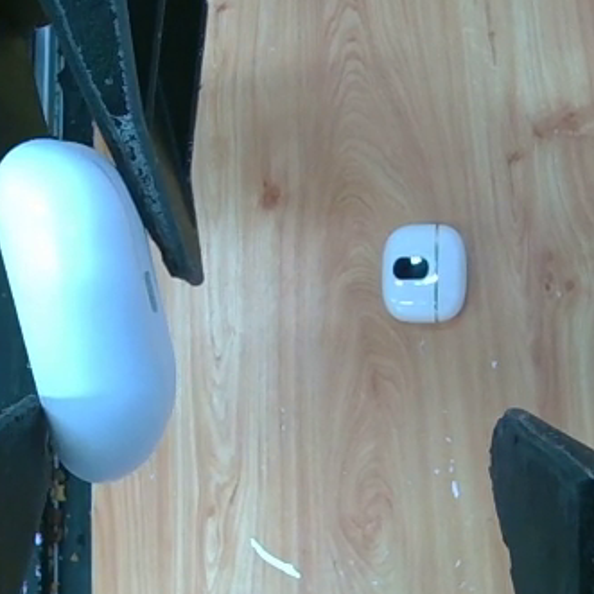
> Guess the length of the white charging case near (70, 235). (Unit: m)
~0.066 metres
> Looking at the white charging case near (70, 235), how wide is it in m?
~0.025 metres
